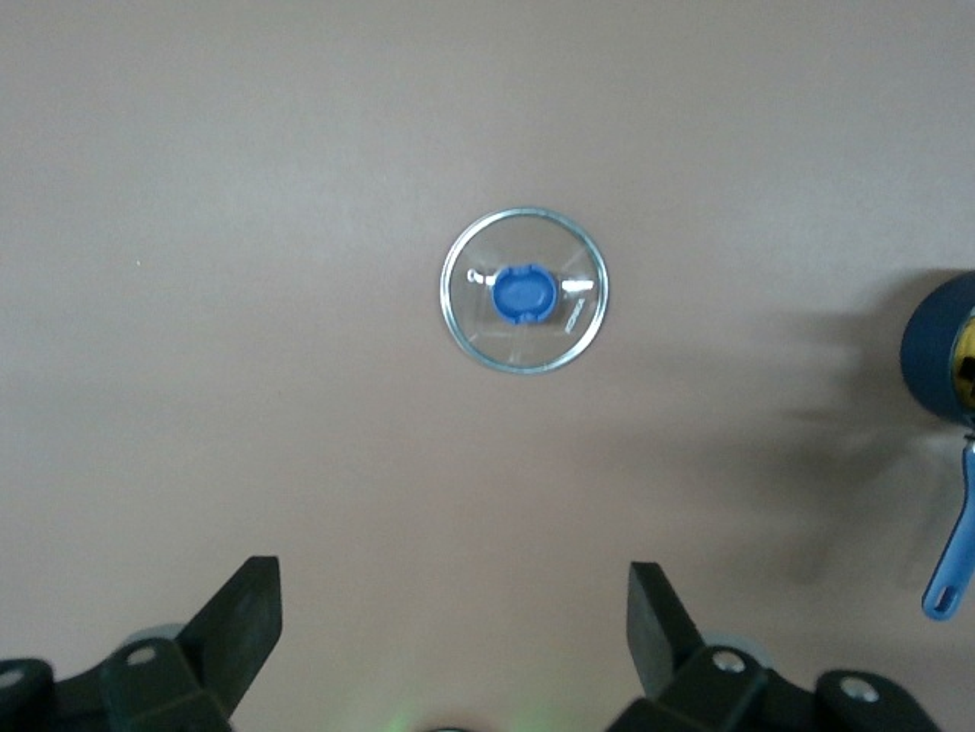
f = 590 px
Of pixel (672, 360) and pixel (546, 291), pixel (672, 360) is lower.
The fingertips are 47.1 cm off the work surface.
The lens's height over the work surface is 62.3 cm.
